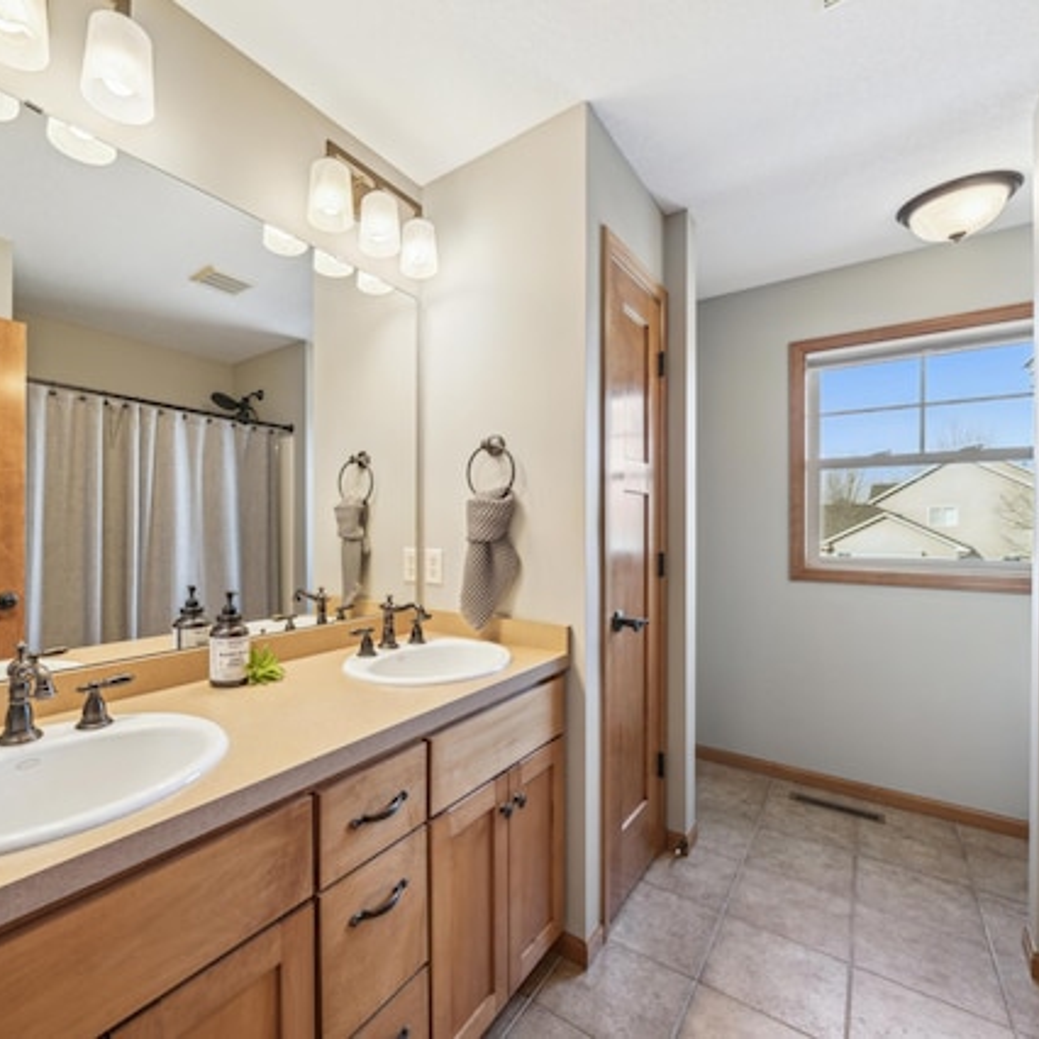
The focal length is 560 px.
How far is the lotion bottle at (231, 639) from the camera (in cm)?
131.8
